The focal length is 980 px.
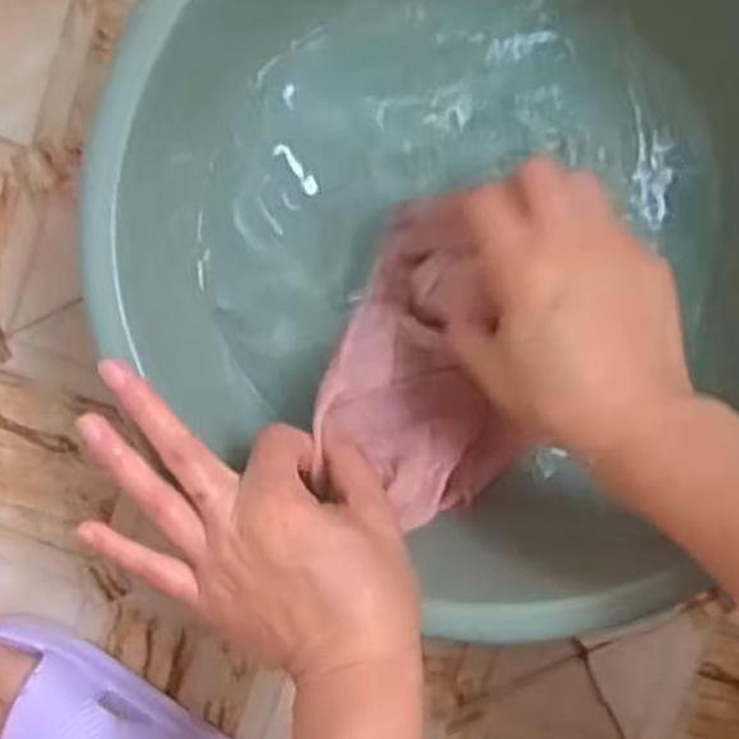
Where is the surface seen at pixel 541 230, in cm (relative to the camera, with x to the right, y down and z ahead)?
(6.8, -5.6, 40.6)

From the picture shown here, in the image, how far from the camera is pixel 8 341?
0.540 m

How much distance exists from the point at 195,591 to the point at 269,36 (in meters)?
0.274

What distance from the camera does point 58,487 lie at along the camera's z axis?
0.546m

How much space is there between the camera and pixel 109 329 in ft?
1.362

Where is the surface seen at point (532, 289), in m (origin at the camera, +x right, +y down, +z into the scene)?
(0.063, -0.032, 0.399)

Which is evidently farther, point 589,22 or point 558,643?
point 558,643

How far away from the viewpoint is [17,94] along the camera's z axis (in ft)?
1.717

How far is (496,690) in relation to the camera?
21.97 inches

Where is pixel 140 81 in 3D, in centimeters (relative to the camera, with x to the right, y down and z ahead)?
(-9.7, -12.1, 40.4)

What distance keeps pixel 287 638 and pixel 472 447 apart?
15.9cm

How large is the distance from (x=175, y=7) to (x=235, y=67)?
8.6cm

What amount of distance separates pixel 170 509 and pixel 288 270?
163mm

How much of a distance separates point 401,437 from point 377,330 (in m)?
0.053

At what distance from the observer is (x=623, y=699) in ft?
1.825

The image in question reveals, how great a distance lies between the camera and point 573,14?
496 mm

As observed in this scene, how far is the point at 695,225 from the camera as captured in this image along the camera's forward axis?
515 millimetres

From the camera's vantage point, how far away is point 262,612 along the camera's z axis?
394 mm
